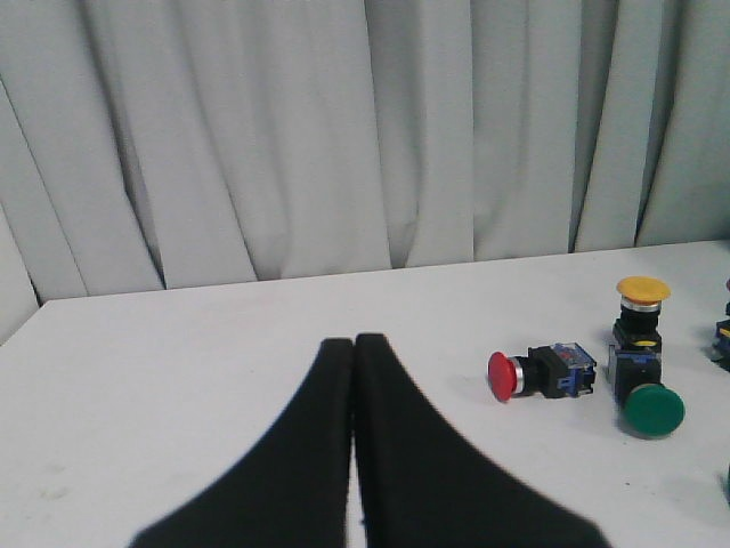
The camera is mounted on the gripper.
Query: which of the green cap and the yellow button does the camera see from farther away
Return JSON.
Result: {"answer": "yellow button"}
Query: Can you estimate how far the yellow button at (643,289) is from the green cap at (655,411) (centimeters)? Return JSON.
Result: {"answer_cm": 10.0}
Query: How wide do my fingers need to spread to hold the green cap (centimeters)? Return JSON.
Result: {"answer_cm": 3.7}
